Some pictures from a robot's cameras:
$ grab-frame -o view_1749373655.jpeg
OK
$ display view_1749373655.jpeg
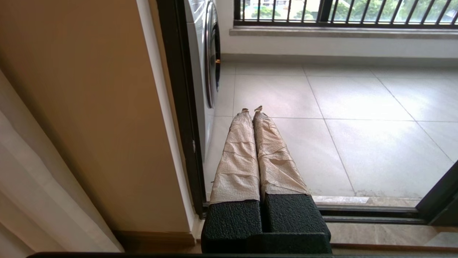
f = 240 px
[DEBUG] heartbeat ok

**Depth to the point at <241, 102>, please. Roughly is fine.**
1452 millimetres

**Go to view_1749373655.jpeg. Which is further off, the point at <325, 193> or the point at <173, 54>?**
the point at <325, 193>

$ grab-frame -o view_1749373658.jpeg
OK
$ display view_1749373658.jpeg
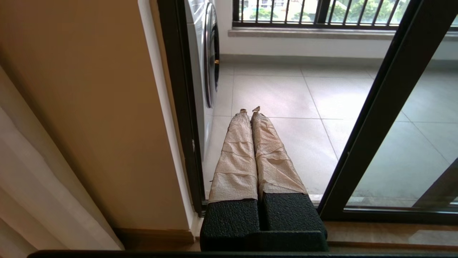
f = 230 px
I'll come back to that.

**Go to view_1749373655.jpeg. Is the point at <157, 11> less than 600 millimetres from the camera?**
yes

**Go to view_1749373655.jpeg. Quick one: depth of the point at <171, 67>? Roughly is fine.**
416 millimetres

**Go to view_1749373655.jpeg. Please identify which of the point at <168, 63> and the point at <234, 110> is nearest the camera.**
the point at <168, 63>

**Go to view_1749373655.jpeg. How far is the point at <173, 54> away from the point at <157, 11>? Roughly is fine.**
70 millimetres

